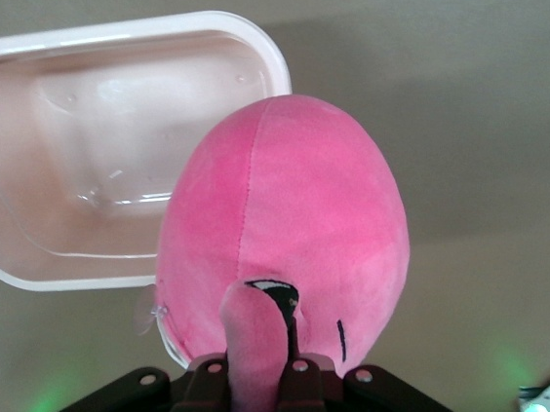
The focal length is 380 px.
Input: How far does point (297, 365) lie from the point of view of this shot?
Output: 11.8 cm
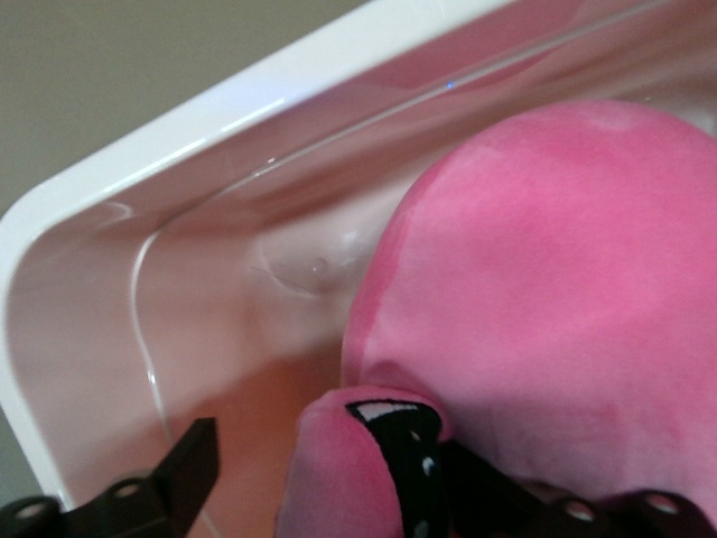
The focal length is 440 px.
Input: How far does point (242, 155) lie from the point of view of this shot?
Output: 11.6 cm
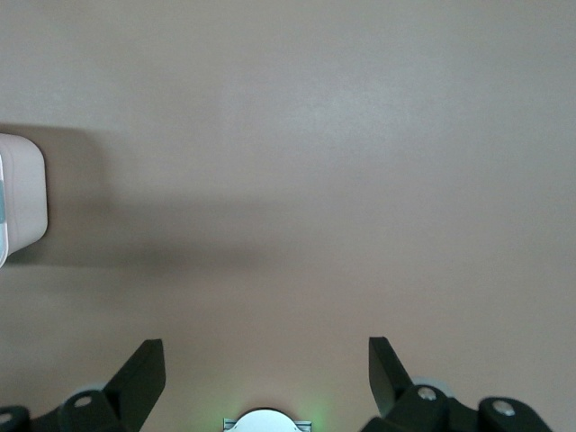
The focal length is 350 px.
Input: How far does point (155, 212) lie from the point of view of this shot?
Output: 64.5 cm
